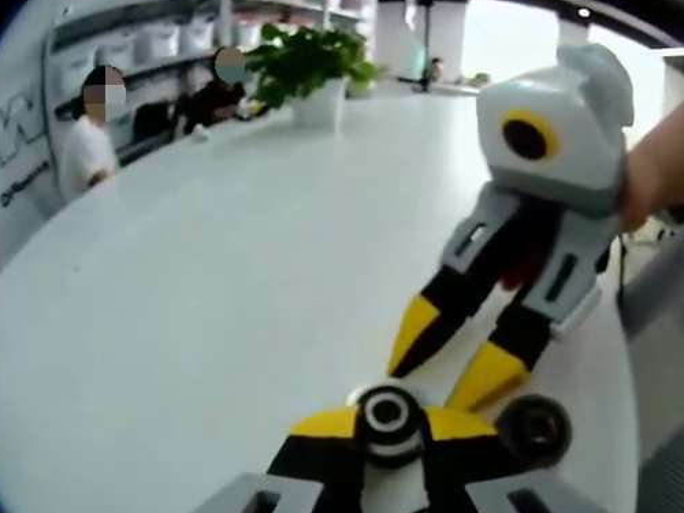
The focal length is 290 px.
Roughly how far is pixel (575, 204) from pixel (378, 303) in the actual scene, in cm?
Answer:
about 14.2 centimeters
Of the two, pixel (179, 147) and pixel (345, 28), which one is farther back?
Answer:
pixel (345, 28)
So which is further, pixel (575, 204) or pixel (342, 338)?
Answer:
pixel (342, 338)
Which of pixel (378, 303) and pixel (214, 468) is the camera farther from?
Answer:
pixel (378, 303)
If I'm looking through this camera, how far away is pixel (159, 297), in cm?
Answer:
about 22.4 centimeters
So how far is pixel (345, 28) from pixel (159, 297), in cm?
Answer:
about 447.0 centimeters
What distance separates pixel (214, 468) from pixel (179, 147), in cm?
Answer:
about 96.8 centimeters
